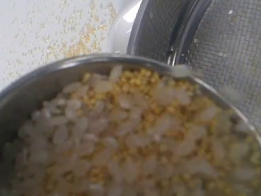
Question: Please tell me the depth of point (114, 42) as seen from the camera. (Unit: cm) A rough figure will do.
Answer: 29 centimeters.

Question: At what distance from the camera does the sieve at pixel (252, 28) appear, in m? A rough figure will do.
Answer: 0.21 meters.

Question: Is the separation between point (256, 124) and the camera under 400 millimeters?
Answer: Yep.

